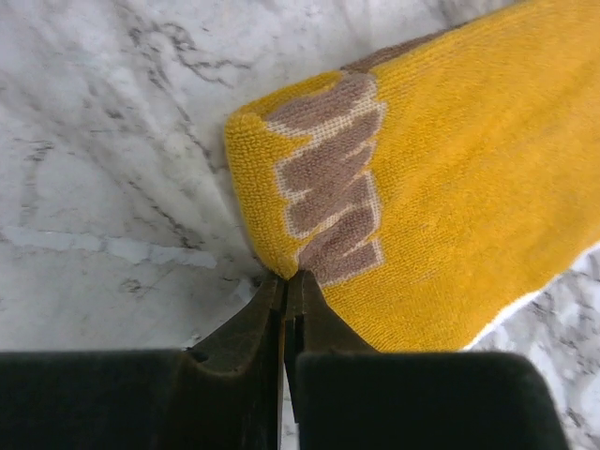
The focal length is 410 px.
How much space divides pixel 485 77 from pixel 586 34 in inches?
2.24

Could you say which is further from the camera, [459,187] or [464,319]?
[464,319]

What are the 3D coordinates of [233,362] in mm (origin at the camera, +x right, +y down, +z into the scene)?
(-11, 23, 69)

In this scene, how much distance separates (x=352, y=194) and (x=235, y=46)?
0.061 m

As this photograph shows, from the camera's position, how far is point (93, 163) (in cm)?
12.1

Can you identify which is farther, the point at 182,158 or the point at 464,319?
the point at 464,319

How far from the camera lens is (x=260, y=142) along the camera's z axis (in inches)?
4.71

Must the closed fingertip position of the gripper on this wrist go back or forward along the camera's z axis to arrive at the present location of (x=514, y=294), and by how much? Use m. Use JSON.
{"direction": "forward", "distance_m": 0.043}

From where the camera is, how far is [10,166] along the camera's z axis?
11.4cm

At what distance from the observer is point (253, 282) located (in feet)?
0.494

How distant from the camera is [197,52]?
0.403 feet

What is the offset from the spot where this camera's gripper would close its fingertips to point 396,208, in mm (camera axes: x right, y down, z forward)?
(40, -26, 5)

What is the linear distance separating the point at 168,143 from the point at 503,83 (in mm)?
126

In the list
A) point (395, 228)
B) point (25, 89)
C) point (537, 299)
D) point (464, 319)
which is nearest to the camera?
point (25, 89)

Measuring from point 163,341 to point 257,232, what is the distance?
0.173 feet

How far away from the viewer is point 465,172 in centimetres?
16.2

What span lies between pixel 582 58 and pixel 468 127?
66 mm

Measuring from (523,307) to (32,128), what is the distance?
0.230 m

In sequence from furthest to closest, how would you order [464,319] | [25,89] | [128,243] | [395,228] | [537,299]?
[537,299] > [464,319] > [395,228] > [128,243] > [25,89]

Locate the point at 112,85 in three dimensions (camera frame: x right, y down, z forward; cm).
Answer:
(-5.4, -4.0, 11.7)

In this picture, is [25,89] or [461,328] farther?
[461,328]

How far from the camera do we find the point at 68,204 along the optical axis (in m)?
0.121

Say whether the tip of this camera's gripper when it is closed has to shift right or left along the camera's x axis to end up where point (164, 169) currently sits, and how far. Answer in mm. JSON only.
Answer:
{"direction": "left", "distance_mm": 39}

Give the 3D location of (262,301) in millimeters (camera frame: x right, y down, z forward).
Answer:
(-10, 21, 109)

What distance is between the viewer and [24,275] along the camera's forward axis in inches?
4.81

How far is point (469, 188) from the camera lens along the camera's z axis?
0.165m

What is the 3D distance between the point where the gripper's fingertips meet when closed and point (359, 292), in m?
0.029
